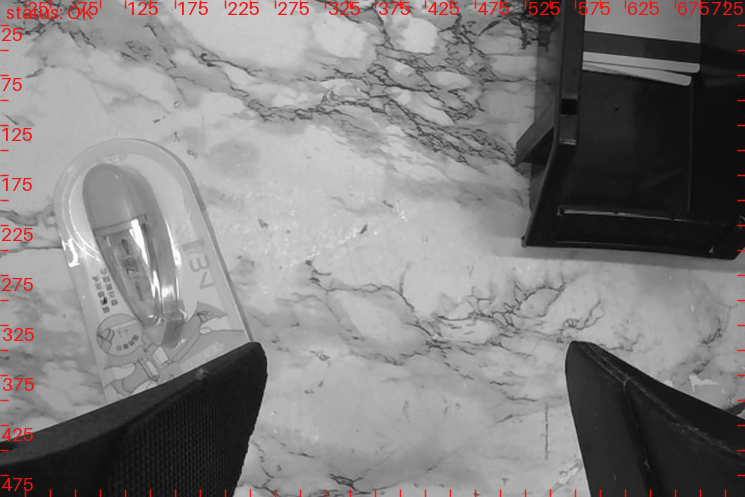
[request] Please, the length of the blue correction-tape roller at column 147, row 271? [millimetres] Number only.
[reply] 97
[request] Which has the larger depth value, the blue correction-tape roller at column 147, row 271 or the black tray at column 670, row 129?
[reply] black tray
